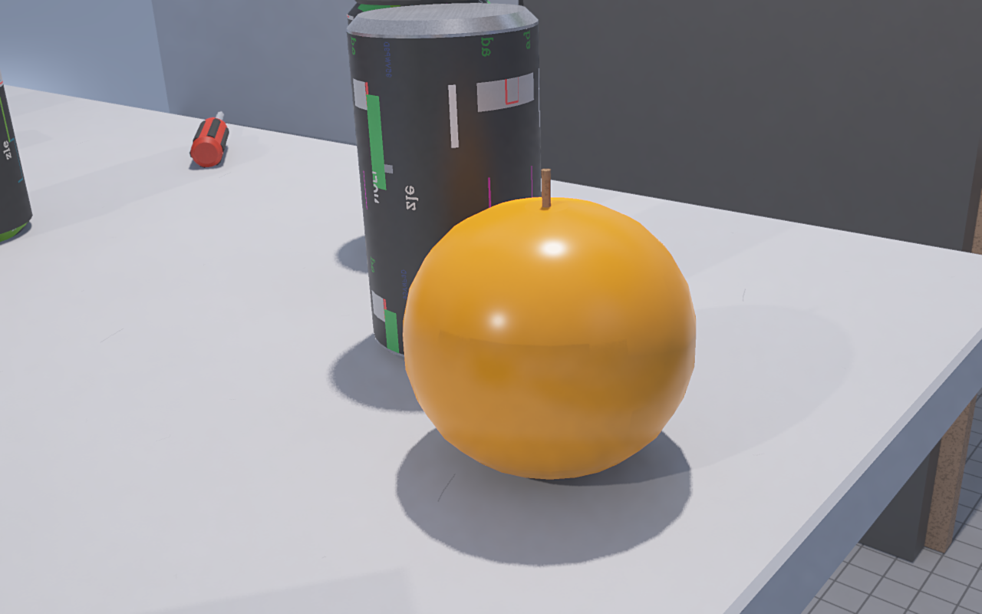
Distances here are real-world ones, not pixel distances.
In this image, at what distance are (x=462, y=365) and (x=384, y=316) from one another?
0.366 ft

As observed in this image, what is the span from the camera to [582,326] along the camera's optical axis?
23.9 centimetres

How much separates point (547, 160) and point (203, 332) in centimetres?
147.6

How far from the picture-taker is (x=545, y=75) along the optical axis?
5.786 ft

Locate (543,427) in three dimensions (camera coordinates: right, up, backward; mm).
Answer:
(13, -31, -245)

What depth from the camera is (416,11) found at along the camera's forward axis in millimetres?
336

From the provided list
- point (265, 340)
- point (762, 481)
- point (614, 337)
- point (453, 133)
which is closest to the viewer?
point (614, 337)

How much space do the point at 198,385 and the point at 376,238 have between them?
0.083 metres

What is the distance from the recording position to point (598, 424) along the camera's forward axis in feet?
0.806

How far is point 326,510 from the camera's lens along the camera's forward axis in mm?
270

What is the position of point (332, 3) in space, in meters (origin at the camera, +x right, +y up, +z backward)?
(-0.738, 1.414, -4.501)

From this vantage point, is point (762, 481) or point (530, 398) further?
point (762, 481)

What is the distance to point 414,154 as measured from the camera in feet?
1.047

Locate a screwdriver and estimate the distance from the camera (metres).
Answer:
[209, 141], 0.643 metres

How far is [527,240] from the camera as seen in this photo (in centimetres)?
24.9

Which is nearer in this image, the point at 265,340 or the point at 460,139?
the point at 460,139

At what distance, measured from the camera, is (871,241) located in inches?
18.28

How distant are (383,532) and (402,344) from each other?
0.102 metres
